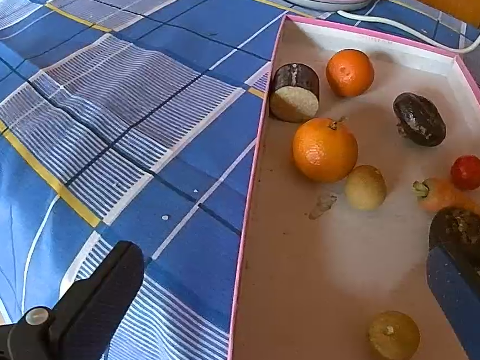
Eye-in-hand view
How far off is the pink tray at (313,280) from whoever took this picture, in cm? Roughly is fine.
17 cm
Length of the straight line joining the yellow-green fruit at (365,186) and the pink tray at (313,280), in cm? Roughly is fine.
6 cm
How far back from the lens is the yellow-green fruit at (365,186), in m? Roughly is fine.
0.19 m
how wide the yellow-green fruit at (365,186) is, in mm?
24 mm
